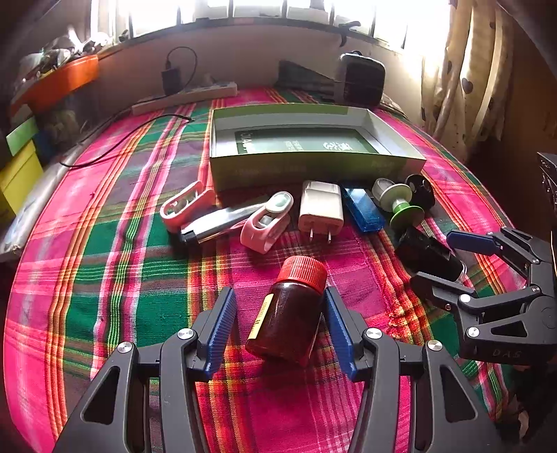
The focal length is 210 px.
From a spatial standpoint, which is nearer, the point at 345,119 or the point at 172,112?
the point at 345,119

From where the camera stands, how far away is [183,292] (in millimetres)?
126

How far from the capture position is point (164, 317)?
0.11m

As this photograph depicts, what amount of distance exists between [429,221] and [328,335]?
163mm

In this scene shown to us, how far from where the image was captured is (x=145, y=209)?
170 mm

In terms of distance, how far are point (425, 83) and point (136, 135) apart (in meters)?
0.76

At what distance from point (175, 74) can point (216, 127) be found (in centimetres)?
27.3

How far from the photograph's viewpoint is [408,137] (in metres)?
0.34

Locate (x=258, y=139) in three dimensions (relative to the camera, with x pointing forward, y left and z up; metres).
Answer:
(0.250, 0.025, 0.122)

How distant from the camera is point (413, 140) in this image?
1.082 ft

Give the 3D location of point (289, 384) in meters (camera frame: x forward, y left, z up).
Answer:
(0.095, -0.006, -0.079)

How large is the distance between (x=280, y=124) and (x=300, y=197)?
15.8 cm

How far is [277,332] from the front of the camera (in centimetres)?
9.1

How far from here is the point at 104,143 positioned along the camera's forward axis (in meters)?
0.27

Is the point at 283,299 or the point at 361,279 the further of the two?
the point at 361,279

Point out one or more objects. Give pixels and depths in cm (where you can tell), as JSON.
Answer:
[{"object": "open green box", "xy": [306, 146]}, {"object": "dark speaker-like box", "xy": [362, 80], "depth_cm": 34.6}, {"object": "red cap", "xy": [302, 273], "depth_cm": 10.9}, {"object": "curtain", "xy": [463, 70]}, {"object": "power strip", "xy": [185, 96], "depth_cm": 37.5}]

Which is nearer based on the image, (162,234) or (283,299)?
(283,299)

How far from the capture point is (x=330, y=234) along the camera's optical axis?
6.18 inches
